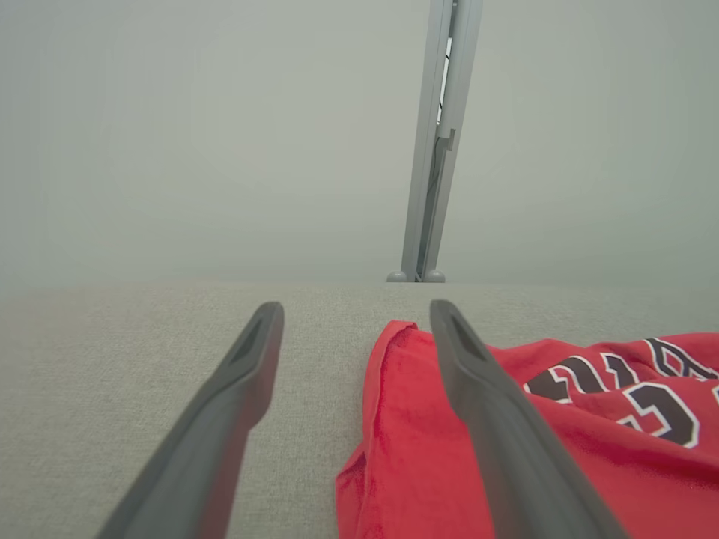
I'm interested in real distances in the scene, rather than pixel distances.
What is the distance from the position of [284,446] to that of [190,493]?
0.549 ft

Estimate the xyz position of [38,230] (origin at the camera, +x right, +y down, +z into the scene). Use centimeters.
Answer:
(-58.7, -7.1, 65.8)

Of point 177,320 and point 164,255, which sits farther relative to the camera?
point 164,255

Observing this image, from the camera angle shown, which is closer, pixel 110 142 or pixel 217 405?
pixel 217 405

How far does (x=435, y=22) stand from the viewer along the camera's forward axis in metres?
0.537

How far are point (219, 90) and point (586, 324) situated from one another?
1.914 ft

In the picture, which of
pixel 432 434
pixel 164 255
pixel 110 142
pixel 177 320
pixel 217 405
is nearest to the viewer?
pixel 217 405

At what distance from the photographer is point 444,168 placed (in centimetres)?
63.8

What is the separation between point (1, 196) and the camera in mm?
628

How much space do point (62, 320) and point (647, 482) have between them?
445 mm

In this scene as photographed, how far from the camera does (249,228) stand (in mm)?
667

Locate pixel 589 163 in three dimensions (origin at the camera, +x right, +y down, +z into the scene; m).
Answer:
(0.400, -0.185, 0.637)

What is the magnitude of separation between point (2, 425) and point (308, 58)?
549 millimetres

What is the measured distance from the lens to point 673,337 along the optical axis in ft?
0.778

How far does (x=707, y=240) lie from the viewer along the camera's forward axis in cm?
70.3

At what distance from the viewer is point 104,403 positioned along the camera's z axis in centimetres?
23.3

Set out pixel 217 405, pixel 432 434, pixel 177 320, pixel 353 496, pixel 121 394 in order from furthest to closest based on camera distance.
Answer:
1. pixel 177 320
2. pixel 121 394
3. pixel 432 434
4. pixel 353 496
5. pixel 217 405

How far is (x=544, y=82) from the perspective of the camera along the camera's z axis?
579 mm

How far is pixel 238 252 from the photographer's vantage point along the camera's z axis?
689 millimetres

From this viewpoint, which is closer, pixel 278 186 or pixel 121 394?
pixel 121 394

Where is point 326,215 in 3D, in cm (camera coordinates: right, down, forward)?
(-5.9, -9.4, 66.1)

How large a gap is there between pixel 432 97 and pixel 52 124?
1.988 ft

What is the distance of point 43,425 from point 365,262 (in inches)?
21.38
